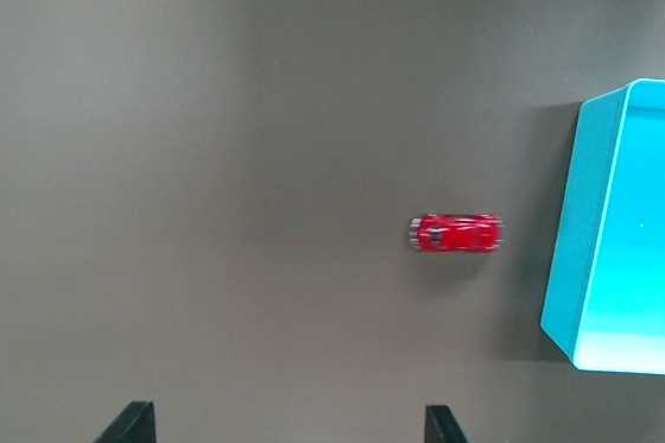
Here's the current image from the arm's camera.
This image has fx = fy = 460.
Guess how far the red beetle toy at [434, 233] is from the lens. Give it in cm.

about 57 centimeters

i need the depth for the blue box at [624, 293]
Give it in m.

about 0.62 meters

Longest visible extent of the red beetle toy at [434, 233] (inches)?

about 4 inches

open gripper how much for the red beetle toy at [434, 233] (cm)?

about 5 centimeters

